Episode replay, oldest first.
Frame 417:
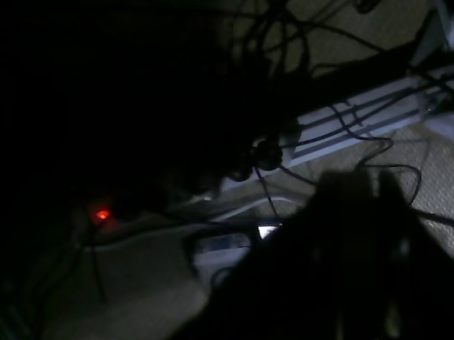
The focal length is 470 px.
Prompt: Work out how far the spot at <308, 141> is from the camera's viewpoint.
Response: around 62.2cm

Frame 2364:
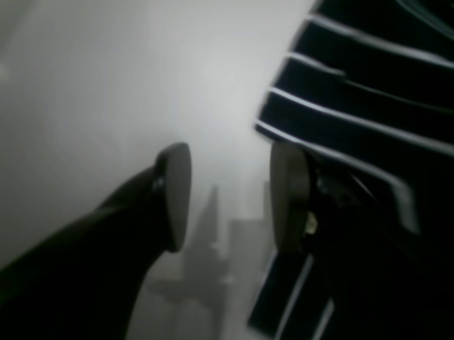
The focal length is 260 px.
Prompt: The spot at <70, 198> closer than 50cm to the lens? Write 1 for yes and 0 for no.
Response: 1

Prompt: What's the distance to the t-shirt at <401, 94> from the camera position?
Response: around 15.9cm

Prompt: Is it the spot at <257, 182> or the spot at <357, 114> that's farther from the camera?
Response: the spot at <257, 182>

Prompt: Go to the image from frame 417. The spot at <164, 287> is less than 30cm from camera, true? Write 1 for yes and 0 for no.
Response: 0

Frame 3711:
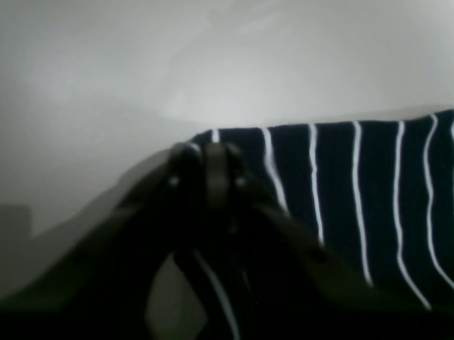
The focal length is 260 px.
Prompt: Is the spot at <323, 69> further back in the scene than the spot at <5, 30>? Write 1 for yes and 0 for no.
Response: 1

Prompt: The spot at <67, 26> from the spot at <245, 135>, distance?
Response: around 8.4cm

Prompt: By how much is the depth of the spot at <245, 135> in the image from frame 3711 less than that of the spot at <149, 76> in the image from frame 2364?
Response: 12.3cm

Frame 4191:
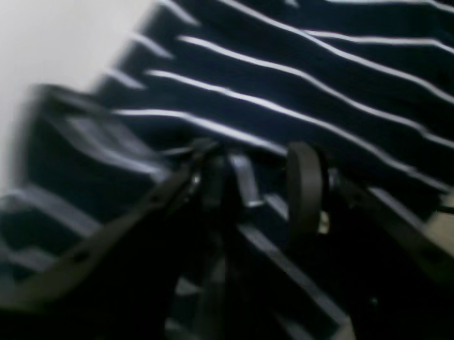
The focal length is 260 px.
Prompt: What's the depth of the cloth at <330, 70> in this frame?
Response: around 14.9cm

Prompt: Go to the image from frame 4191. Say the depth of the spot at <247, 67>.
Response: around 15.2cm

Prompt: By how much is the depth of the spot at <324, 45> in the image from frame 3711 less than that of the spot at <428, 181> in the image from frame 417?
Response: 51.4cm

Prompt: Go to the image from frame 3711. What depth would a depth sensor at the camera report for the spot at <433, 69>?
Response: around 15.4cm

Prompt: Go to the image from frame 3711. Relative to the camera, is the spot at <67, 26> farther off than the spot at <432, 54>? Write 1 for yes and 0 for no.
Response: 0

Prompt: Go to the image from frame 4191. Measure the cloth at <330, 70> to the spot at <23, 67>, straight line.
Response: around 17.7cm

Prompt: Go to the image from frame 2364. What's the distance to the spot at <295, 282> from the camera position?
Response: around 19.9cm

